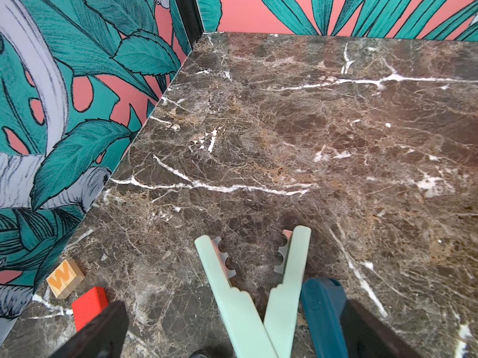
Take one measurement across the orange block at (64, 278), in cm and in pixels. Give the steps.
Real span ≈ 3.2 cm
Edge pixels: (55, 269), (74, 288)
Span in pixels = √((74 − 55)² + (288 − 269)²) = 27 px
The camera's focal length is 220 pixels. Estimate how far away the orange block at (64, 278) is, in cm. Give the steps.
Depth = focal length × real span / span in pixels = 220 × 3.2 / 27 = 26.1 cm
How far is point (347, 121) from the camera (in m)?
0.299
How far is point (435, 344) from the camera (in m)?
0.183
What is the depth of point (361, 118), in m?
0.297
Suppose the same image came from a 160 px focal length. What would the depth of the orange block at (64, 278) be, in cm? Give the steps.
Depth = focal length × real span / span in pixels = 160 × 3.2 / 27 = 19.0 cm
